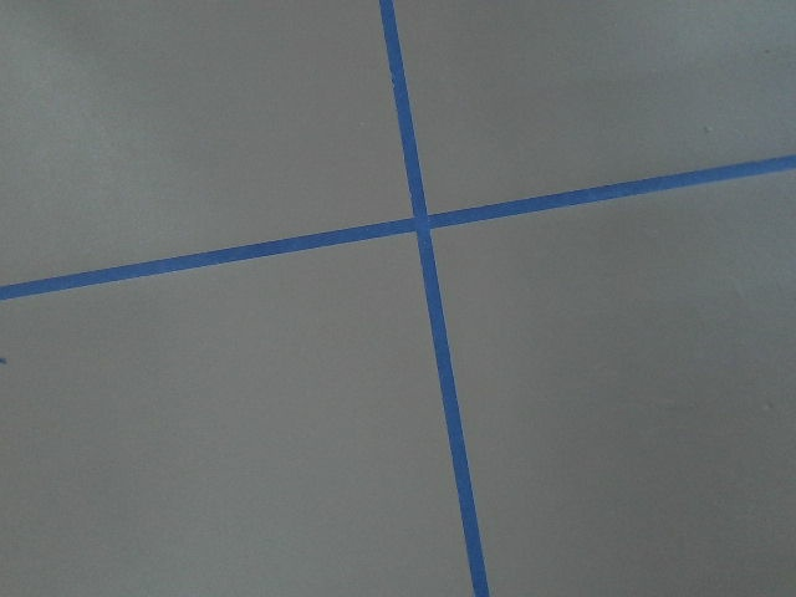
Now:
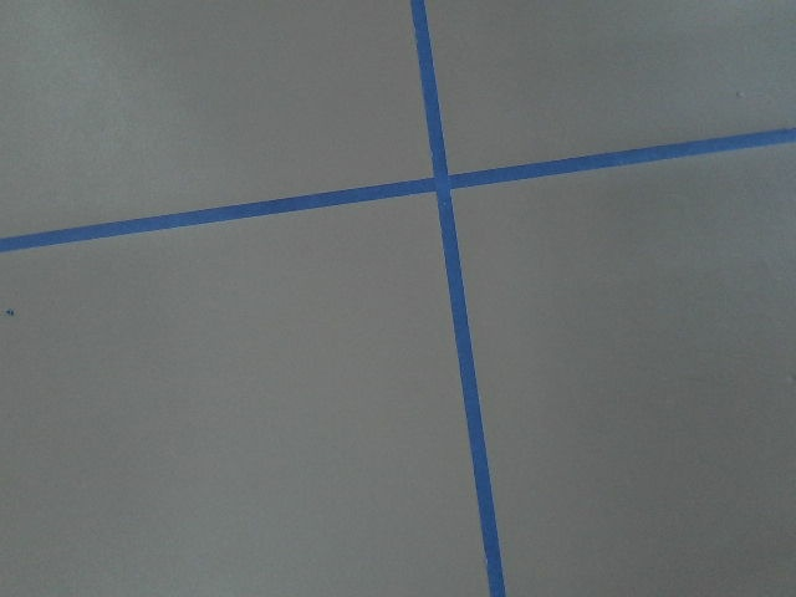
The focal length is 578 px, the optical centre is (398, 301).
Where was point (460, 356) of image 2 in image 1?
[444, 391]
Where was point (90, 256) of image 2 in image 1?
[80, 303]
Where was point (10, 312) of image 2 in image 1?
[2, 361]
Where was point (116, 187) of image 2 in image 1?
[104, 234]
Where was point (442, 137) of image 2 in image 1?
[420, 178]
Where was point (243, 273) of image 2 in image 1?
[229, 315]
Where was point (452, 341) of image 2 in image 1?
[435, 377]
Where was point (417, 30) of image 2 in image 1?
[393, 75]
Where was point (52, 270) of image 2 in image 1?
[44, 317]
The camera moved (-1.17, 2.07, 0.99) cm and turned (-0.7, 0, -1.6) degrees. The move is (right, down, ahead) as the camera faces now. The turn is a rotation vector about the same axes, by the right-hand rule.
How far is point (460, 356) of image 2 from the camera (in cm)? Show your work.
Match in image 1: (444, 391)
Lens distortion: small
With the camera's turn undone = (444, 391) rotated by (0.7, 0, 1.6) degrees = (441, 385)
Parallax in y = 385 - 356 = 29 px
Pixels from centre = 385 - 301 = 84 px
Depth = (focal length × move down - pixels from centre × move ahead) / parallax = (578 × 2.07 - 84 × 0.99) / 29 = (1196.46 - 83.16) / 29 = 1113.3 / 29 = 38.4 cm
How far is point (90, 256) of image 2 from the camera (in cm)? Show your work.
Match in image 1: (80, 303)
Lens distortion: small
With the camera's turn undone = (80, 303) rotated by (0.7, 0, 1.6) degrees = (80, 287)
Parallax in y = 287 - 256 = 31 px
Pixels from centre = 287 - 301 = -14 px
Depth = (focal length × move down - pixels from centre × move ahead) / parallax = (578 × 2.07 - (-14) × 0.99) / 31 = (1196.46 - (-13.86)) / 31 = 1210.32 / 31 = 39.0 cm
